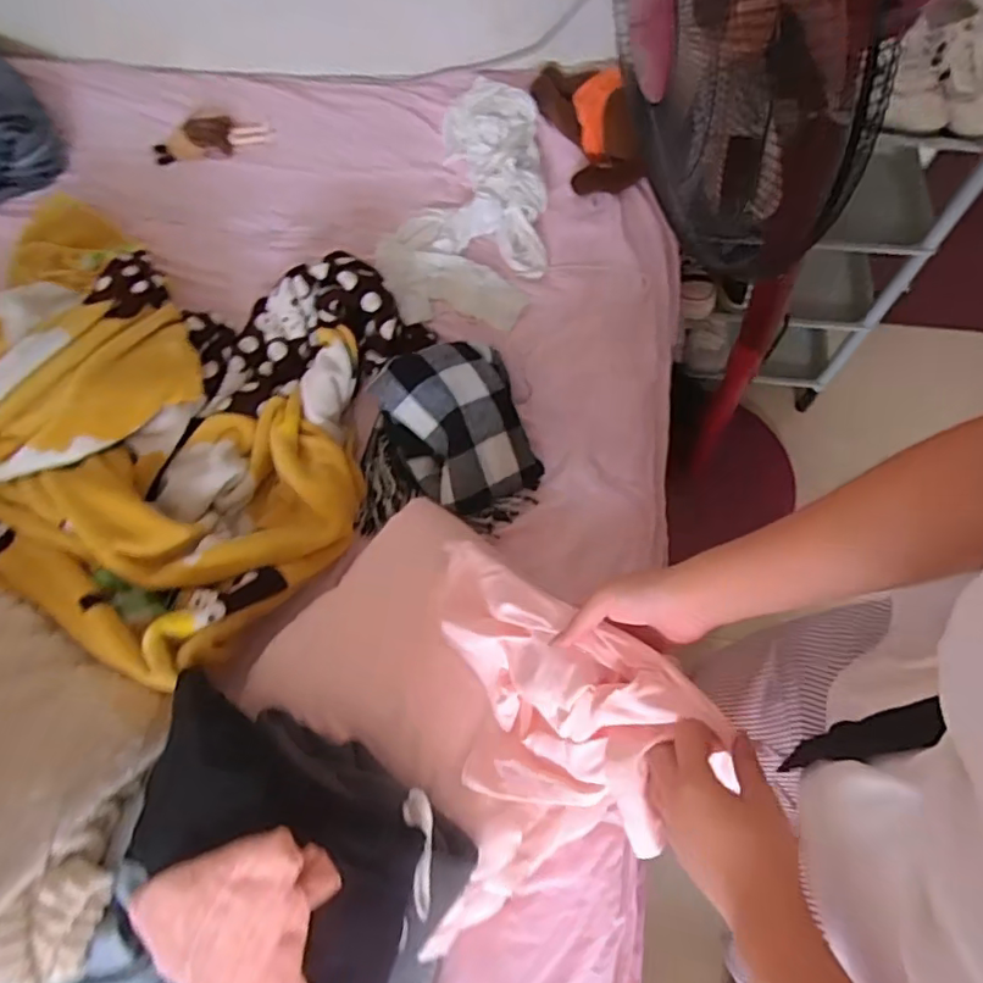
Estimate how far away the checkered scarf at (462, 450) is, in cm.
90.7
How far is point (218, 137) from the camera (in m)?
1.195
